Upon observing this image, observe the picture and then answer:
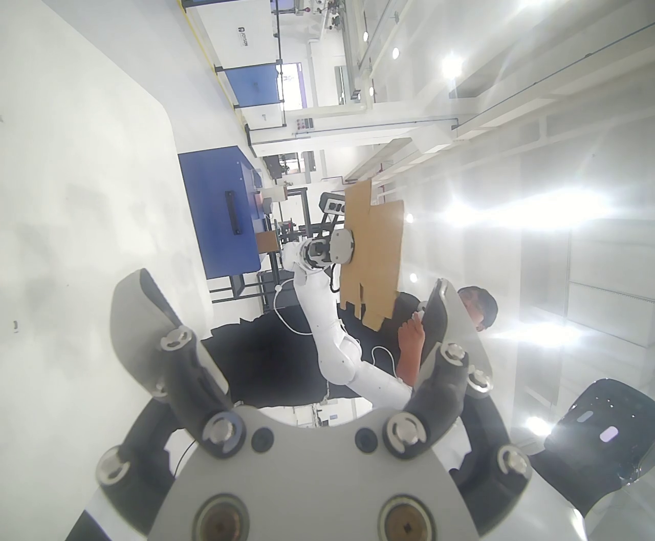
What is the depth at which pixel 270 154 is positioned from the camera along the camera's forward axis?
6.78 m

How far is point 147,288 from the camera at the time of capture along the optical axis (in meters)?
0.09

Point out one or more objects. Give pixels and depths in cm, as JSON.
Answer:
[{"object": "carton", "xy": [372, 255], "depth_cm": 35.2}]

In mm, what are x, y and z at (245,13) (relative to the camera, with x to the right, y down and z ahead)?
(-955, -3392, 2996)

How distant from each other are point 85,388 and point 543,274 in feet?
21.71

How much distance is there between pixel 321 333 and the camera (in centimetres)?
68.4

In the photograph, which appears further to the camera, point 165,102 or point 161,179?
point 165,102

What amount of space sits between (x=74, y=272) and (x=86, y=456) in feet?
0.71

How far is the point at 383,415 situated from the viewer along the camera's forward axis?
6.4 centimetres

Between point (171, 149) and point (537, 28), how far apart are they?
6.16 m

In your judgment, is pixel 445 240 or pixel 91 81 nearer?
pixel 91 81

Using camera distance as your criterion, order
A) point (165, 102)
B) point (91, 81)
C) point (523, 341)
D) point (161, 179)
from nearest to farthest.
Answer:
point (91, 81) < point (161, 179) < point (165, 102) < point (523, 341)

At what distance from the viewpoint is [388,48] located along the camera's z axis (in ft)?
17.24

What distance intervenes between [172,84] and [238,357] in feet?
9.14

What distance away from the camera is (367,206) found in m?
0.36

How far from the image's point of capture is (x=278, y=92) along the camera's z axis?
15.870 ft

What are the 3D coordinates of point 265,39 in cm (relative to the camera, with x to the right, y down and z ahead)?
(-78.8, -347.2, 349.6)

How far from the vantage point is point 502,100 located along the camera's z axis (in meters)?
4.76
